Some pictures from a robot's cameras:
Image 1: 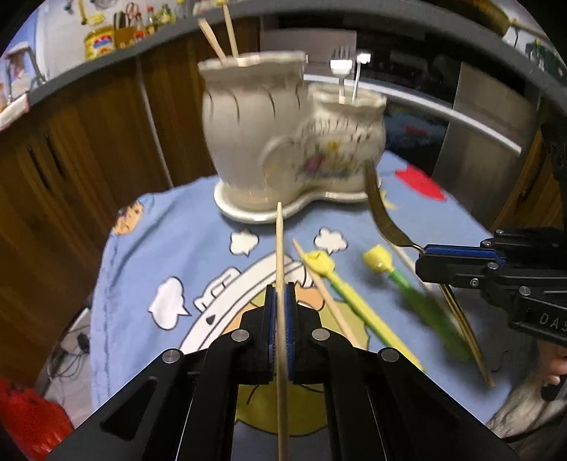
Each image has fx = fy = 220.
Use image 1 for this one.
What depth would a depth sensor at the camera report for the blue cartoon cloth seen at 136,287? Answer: Somewhere near 16.6 centimetres.
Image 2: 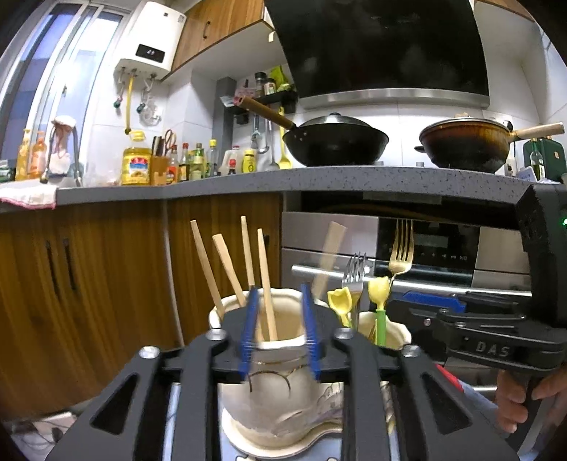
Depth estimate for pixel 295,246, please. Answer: 46.5 centimetres, roughly.
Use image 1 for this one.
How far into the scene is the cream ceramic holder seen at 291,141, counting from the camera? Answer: Approximately 15.6 centimetres.
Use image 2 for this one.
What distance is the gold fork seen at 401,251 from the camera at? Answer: The camera is 22.4 centimetres from the gold fork seen at 401,251.
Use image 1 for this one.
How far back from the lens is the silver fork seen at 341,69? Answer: Its depth is about 19.2 centimetres.
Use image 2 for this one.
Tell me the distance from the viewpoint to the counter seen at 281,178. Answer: That's 43.1 centimetres.
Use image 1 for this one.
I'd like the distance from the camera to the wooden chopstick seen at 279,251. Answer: That's 14.9 centimetres.
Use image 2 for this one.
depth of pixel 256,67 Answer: 102.8 centimetres or so.
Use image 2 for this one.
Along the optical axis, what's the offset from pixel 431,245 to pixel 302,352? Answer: Looks like -21.1 centimetres.
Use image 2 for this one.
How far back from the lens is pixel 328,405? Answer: The camera is 12.9 centimetres from pixel 328,405.
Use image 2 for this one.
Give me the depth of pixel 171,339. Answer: The depth is 74.2 centimetres.
